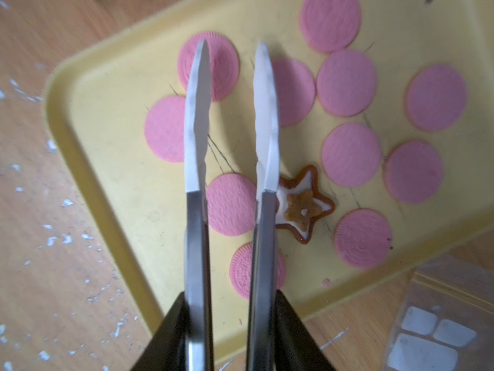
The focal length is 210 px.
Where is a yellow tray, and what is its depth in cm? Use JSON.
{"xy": [105, 87], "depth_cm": 14.6}
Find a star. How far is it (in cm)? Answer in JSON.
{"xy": [305, 205], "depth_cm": 13.9}
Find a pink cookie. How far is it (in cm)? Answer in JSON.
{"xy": [414, 168], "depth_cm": 15.4}
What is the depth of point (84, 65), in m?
0.141
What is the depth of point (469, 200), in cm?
15.9
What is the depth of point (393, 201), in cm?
15.7
